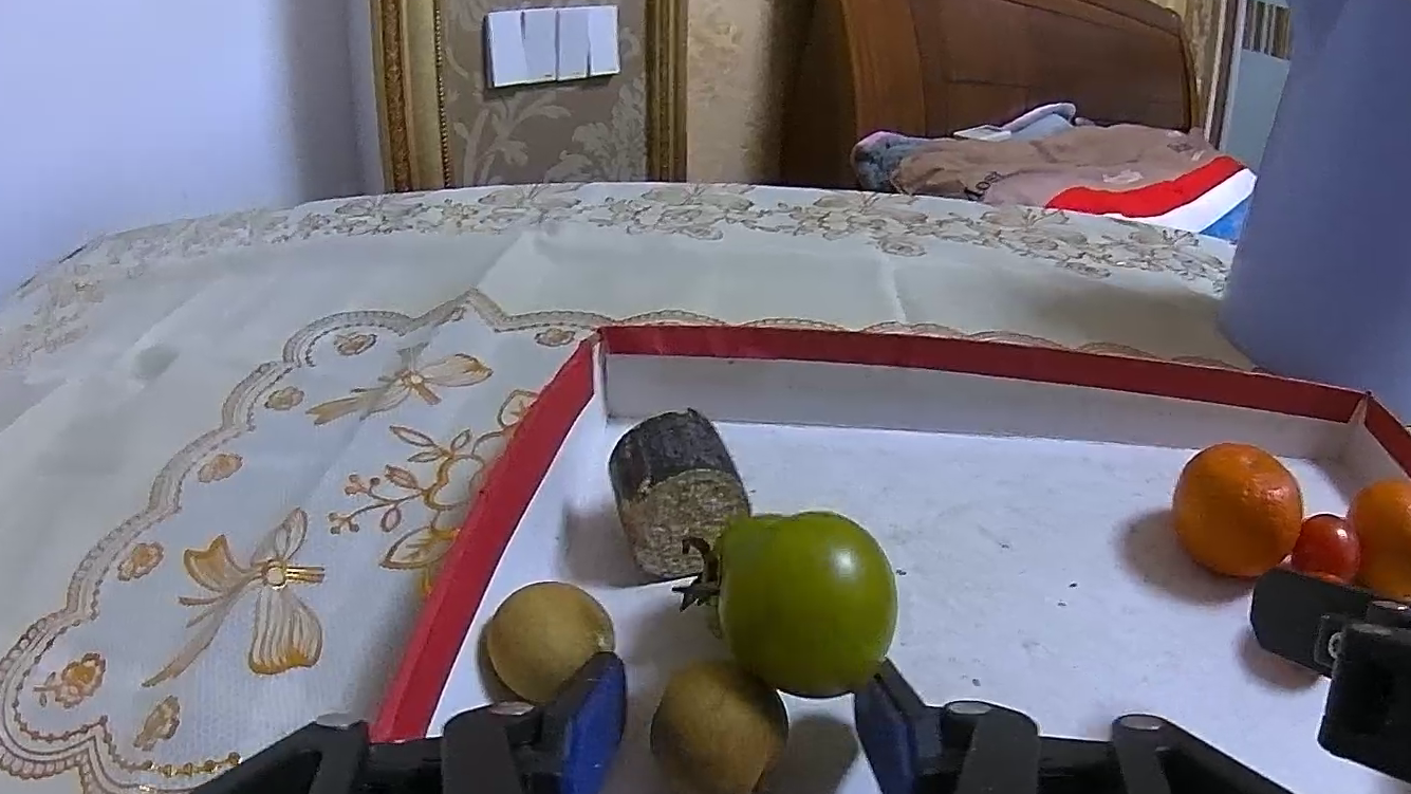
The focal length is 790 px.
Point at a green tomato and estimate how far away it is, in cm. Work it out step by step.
Location: (803, 586)
Edges: (808, 513), (808, 696)
Span in the image = 696 - 513 = 183 px
Real span: about 3.3 cm
Distance = focal length * real span / span in the image = 790 * 3.3 / 183 = 14.2 cm
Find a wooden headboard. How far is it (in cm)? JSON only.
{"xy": [939, 26], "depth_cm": 117.1}
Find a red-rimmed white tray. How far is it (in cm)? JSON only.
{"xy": [1009, 476], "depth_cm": 25.4}
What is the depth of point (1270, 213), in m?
0.340
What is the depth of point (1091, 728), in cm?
17.1
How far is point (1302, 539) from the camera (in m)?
0.199
